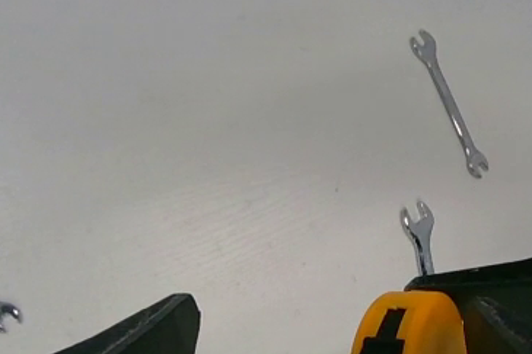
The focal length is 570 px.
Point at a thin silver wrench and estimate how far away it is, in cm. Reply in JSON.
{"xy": [424, 47], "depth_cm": 48.9}
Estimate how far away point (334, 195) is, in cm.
42.7
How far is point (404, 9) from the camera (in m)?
0.486
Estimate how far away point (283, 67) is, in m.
0.419
